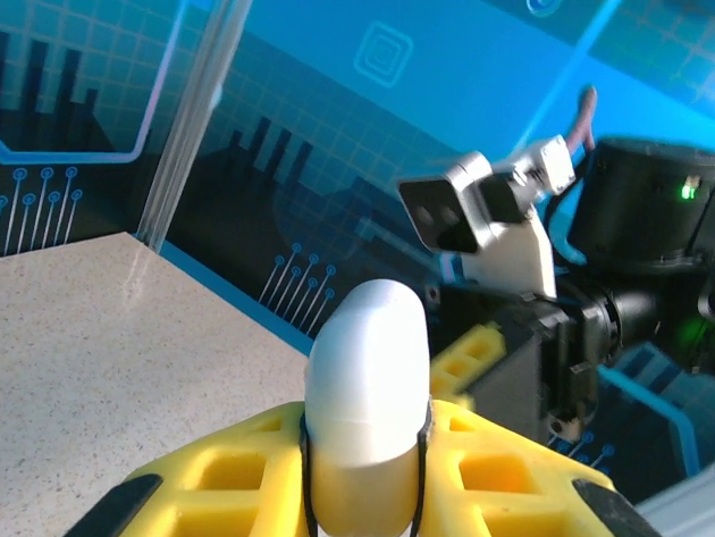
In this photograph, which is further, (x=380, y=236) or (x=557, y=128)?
(x=380, y=236)

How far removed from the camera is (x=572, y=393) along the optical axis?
0.576 feet

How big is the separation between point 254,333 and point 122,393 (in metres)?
0.247

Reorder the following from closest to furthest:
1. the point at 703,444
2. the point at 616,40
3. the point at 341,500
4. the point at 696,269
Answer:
the point at 341,500, the point at 696,269, the point at 616,40, the point at 703,444

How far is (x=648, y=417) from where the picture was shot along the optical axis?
26.30 inches

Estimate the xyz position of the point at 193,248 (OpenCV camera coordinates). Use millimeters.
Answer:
(-317, -40, 854)

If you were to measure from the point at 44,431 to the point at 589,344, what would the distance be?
0.496 metres

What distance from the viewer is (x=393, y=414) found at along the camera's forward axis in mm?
69

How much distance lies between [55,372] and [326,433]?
549 mm

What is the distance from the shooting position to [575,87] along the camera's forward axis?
0.595 metres

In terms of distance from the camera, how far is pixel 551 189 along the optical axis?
189 mm

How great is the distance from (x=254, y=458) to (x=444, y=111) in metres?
0.658

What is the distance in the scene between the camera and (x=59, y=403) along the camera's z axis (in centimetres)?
46.6

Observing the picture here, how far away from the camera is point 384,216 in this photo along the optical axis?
72.3 centimetres

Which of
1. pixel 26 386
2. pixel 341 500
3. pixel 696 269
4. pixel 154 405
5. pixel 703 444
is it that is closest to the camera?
pixel 341 500

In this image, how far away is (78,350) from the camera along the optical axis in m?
0.537

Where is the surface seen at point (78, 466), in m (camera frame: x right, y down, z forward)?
(-0.269, 0.191, 0.423)

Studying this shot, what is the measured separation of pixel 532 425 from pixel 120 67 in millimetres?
685

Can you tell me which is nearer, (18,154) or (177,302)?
(18,154)

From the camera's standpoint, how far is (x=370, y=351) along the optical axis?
71 mm

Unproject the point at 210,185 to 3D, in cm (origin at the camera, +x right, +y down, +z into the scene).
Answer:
(-26.9, -15.2, 80.9)

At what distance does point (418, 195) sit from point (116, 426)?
447 millimetres

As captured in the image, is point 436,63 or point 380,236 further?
point 380,236
